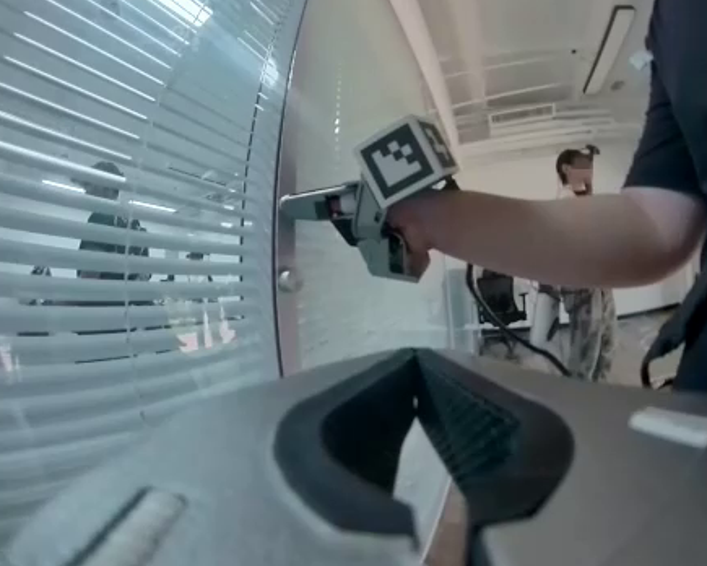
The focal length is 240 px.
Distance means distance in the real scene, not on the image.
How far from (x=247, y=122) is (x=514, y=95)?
10.891 feet

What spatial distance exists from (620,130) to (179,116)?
3845mm

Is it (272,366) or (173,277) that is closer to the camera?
(173,277)

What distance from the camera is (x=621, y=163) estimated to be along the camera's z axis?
1733 millimetres

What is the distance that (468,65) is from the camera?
5.766 feet

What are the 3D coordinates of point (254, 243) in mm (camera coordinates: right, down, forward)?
(-124, -46, 300)

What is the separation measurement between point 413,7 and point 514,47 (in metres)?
1.167

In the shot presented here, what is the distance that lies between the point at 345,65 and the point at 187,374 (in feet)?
2.118

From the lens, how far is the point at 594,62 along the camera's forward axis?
870 mm

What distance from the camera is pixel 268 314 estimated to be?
12.55 inches

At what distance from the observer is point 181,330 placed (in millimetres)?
231

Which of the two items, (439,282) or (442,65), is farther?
(442,65)

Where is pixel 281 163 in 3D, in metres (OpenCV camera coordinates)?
(-0.104, -0.160, 0.314)

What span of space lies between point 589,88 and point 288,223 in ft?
9.298

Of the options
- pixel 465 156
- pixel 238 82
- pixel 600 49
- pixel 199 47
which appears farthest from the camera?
pixel 465 156

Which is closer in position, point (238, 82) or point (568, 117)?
point (238, 82)

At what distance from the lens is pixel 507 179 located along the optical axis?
104.18 inches

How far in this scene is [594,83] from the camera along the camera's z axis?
1.053 metres

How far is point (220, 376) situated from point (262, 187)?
229mm

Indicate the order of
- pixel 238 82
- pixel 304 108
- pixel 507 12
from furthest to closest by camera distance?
1. pixel 507 12
2. pixel 304 108
3. pixel 238 82

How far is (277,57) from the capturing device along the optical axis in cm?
28.4

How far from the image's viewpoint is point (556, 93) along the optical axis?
5.702 ft

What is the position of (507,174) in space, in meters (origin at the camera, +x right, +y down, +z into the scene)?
(2.043, -1.390, 2.640)
